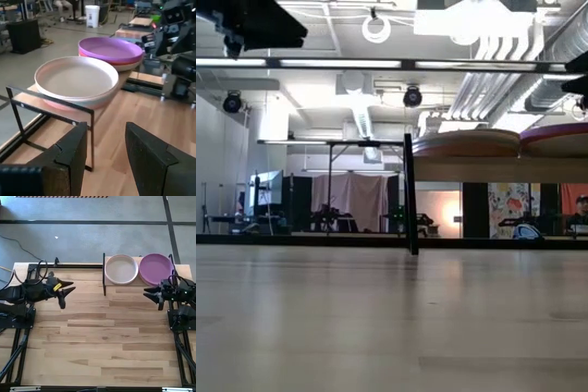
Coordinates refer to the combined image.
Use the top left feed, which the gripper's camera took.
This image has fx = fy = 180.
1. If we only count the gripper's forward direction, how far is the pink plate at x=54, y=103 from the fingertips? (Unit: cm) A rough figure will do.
Approximately 22 cm.
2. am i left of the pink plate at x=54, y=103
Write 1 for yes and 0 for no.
0
